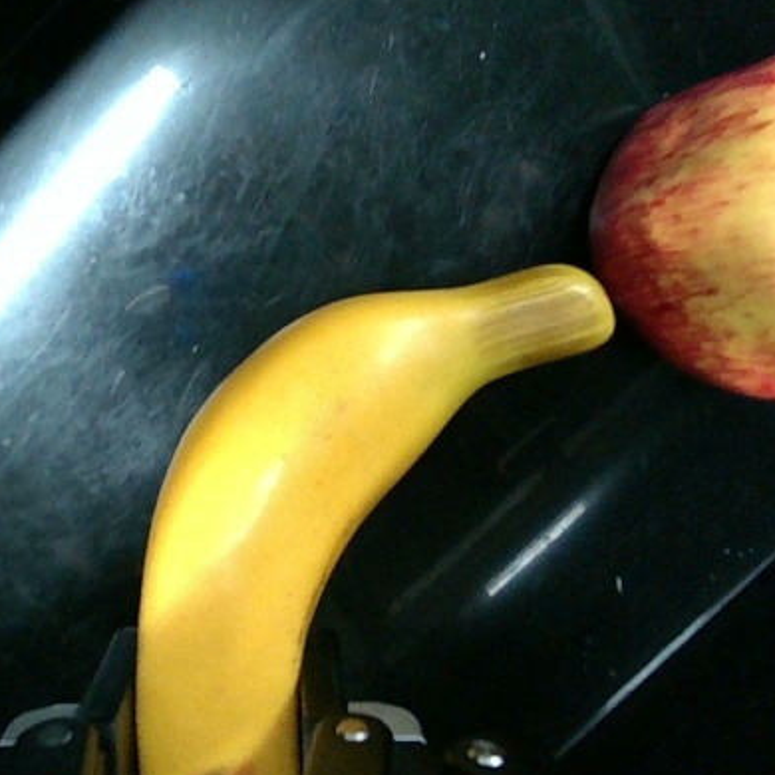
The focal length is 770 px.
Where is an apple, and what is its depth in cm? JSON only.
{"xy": [766, 235], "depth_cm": 13.1}
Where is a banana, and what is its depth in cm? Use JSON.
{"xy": [289, 495], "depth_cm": 13.3}
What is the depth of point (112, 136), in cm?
16.9
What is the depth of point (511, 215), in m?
0.180
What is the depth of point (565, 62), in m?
0.175
